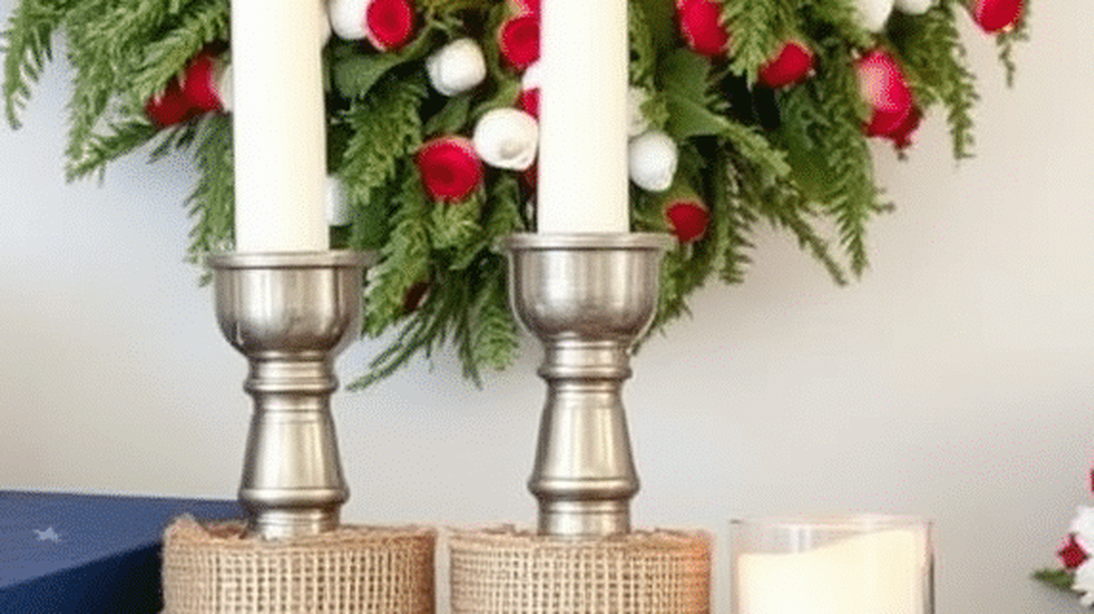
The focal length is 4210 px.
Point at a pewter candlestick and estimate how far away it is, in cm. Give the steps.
Pixel: (584, 370)
Endpoints: (584, 236), (584, 540)
Size in pixels = 540 − 236 = 304 px
Real size ≈ 8.4 cm
Distance from the camera = focal length × real size / size in pixels = 4210 × 8.4 / 304 = 116.3 cm
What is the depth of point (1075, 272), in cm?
141.1
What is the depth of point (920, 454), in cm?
138.4
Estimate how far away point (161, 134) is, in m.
1.260
